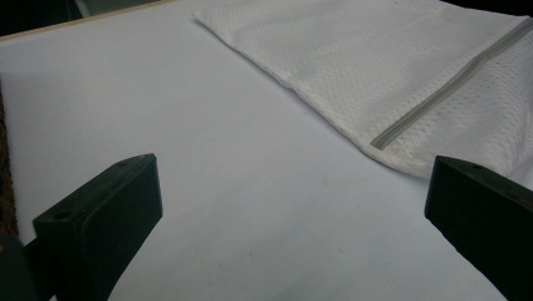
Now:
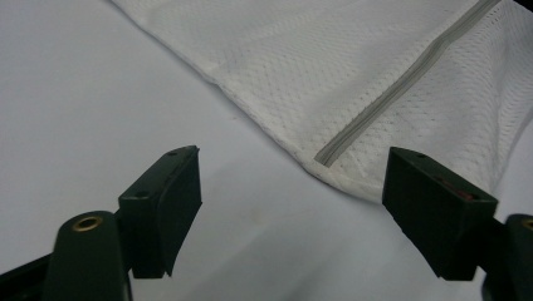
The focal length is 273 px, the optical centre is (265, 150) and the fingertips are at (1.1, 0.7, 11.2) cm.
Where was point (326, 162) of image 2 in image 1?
[380, 146]
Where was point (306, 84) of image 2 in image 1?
[362, 90]
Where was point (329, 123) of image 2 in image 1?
[382, 119]
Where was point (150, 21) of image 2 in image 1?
[235, 40]
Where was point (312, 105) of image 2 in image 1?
[367, 106]
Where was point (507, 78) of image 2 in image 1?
out of view
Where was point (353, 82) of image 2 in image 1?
[402, 89]
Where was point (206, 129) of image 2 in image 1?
[285, 120]
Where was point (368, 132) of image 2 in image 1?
[414, 126]
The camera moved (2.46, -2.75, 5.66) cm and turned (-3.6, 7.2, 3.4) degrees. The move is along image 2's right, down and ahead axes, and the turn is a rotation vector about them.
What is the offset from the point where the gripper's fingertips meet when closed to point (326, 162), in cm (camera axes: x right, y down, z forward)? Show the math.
Same point in image 1: (380, 146)
Lens distortion: small
With the camera's turn undone = (380, 146) rotated by (3.6, -7.2, -3.4) degrees = (341, 124)
Disparity in y = 124 - 162 = -38 px
Pixels from centre = 124 - 150 = -26 px
Depth = (focal length * move down - pixels from centre * move ahead) / disparity = (273 * (-2.75) - (-26) * 5.66) / (-38) = (-750.75 - (-147.16)) / (-38) = -603.59 / (-38) = 15.9 cm
Right of the camera = (x - centre x) * depth / focal length = (326 - 265) * 15.9 / 273 = 3.6 cm
Down from the camera = (y - centre y) * depth / focal length = (162 - 150) * 15.9 / 273 = 0.7 cm
Offset = (right, down, depth) - fingertips = (3.6, 0.7, 15.9) - (1.1, 0.7, 11.2) = (2.5, 0.0, 4.7) cm
If I closed now, would that point be between the fingertips? no
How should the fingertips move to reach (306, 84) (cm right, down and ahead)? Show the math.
Same point in image 1: (362, 90)
Lens distortion: small
With the camera's turn undone = (362, 90) rotated by (3.6, -7.2, -3.4) degrees = (322, 70)
Disparity in x = 322 - 306 = 16 px
Pixels from centre = 322 - 265 = 57 px
Depth = (focal length * move right - pixels from centre * move ahead) / disparity = (273 * 2.46 - 57 * 5.66) / 16 = (671.58 - 322.62) / 16 = 348.96 / 16 = 21.8 cm
Right of the camera = (x - centre x) * depth / focal length = (306 - 265) * 21.8 / 273 = 3.3 cm
Down from the camera = (y - centre y) * depth / focal length = (84 - 150) * 21.8 / 273 = -5.3 cm
Offset = (right, down, depth) - fingertips = (3.3, -5.3, 21.8) - (1.1, 0.7, 11.2) = (2.2, -6.0, 10.6) cm
If I closed now, would that point be between the fingertips? no
